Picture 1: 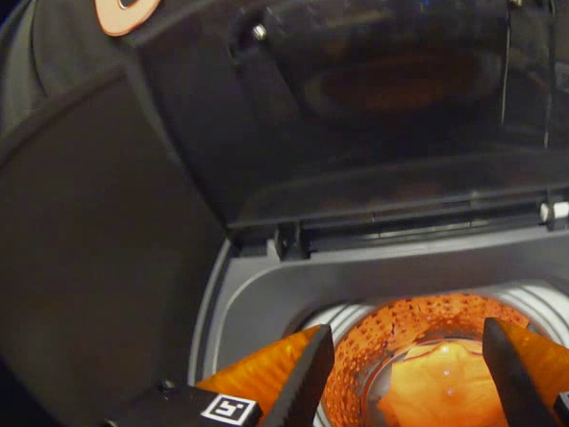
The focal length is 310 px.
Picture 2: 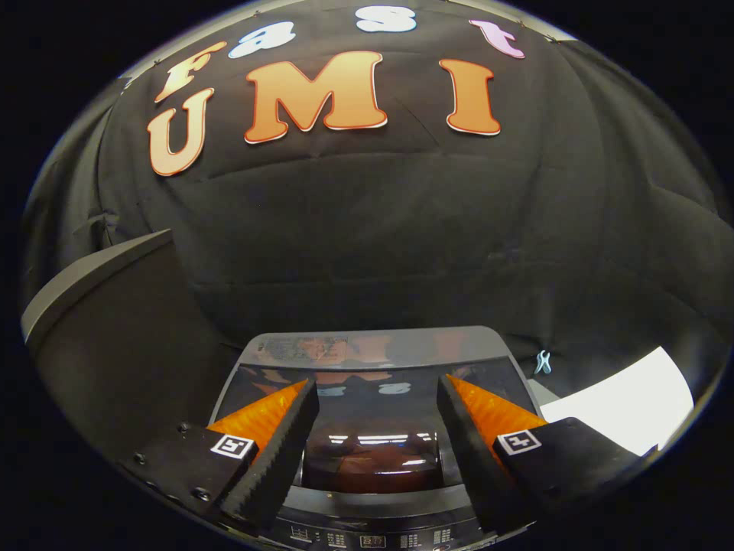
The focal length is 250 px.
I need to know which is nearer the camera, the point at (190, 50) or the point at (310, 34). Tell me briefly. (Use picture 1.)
The point at (310, 34).
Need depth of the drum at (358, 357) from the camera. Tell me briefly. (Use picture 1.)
Estimated at 0.238 m.
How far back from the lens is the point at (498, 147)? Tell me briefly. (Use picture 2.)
0.528 m from the camera.
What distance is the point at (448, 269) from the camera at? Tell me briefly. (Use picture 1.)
Approximately 0.225 m.
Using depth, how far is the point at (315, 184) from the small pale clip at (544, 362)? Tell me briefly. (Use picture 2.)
Best guess: 1.418 m.
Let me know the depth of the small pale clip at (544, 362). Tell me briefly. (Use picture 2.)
It's about 0.997 m away.
